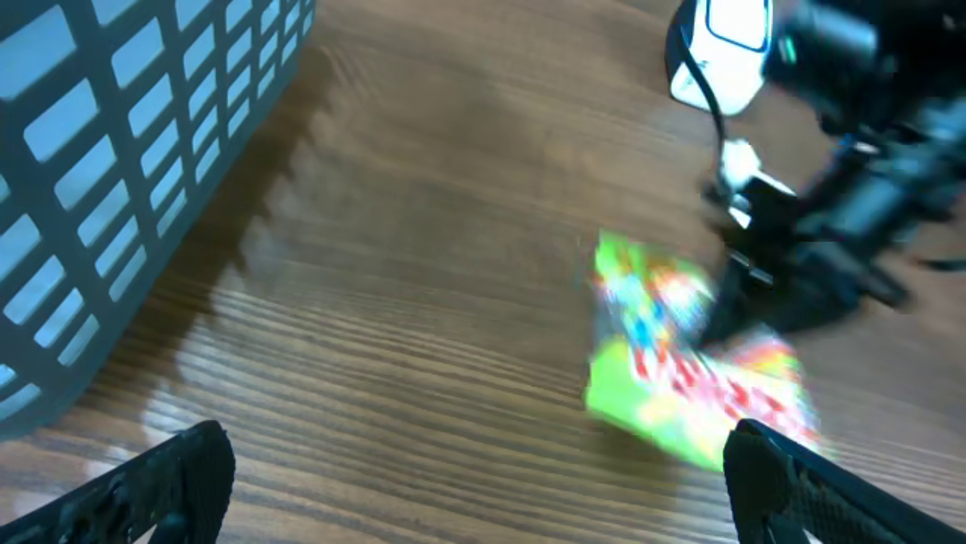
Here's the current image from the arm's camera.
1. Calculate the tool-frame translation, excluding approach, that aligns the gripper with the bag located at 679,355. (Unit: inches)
It's 4.6 in to the right and 3.9 in down in the gripper's frame.
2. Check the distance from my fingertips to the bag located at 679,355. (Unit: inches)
It measures 9.0 in.
